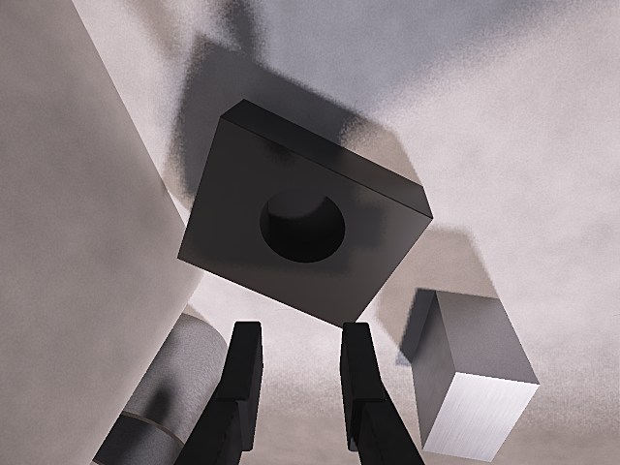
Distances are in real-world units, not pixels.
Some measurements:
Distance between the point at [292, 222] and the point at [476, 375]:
4.9 in
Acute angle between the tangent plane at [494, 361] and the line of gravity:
0 degrees
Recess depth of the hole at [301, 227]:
0.8 in
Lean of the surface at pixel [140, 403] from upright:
0 degrees
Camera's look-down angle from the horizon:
58 degrees
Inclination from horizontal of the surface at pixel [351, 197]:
0 degrees
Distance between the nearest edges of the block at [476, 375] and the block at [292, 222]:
1.9 in
